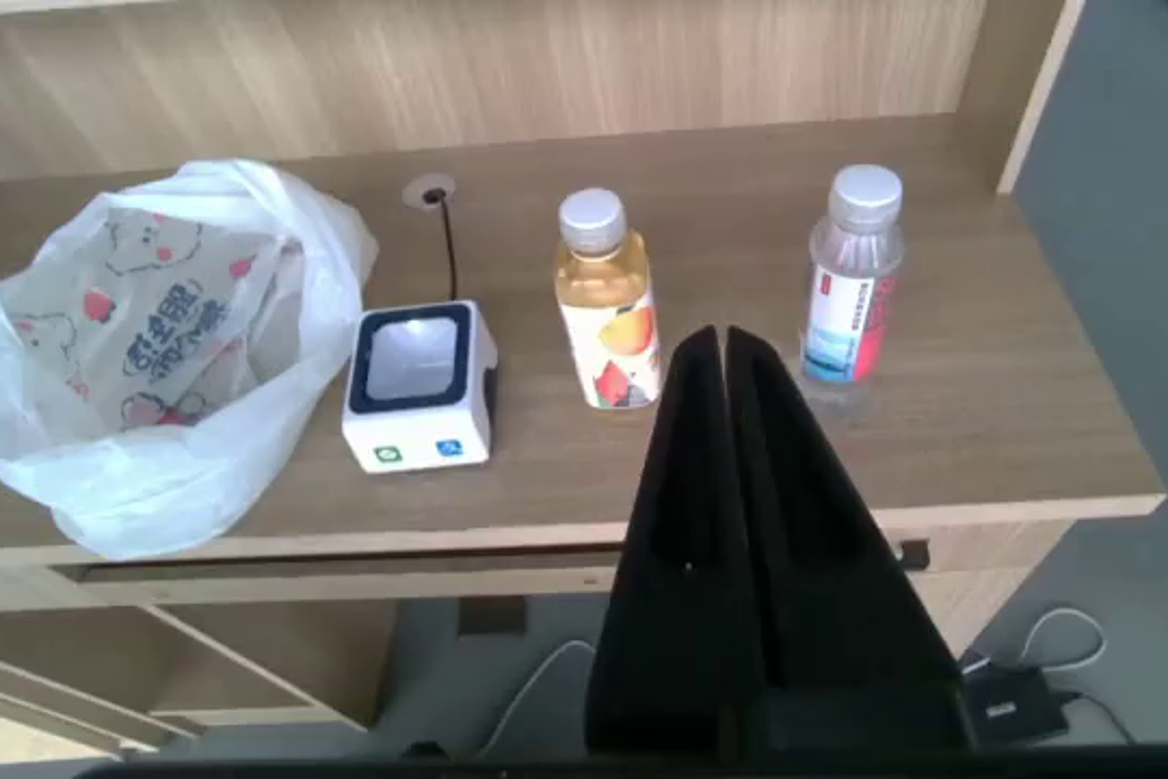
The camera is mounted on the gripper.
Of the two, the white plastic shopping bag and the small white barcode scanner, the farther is the white plastic shopping bag.
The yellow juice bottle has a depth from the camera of 0.444 metres.
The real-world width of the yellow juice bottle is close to 0.060 metres.
